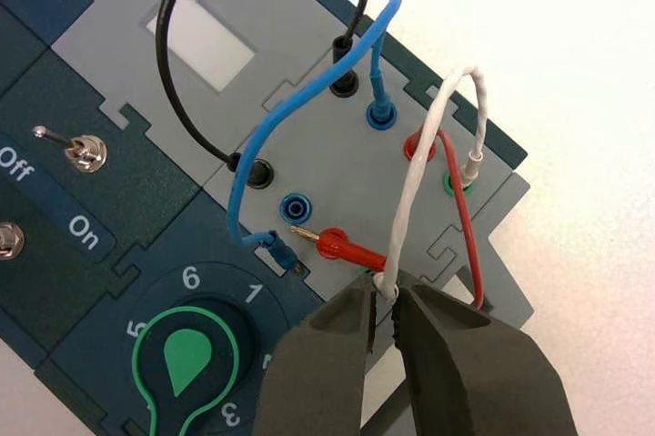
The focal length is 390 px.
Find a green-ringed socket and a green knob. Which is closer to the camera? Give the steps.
Green-ringed socket: at (449, 187), depth ≈ 16.9 cm
Green knob: at (188, 360), depth ≈ 14.7 cm
Compare the depths: 14.7 < 16.9
Closer: green knob
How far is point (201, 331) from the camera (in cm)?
14.9
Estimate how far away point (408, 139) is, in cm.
17.2
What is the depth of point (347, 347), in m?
0.080
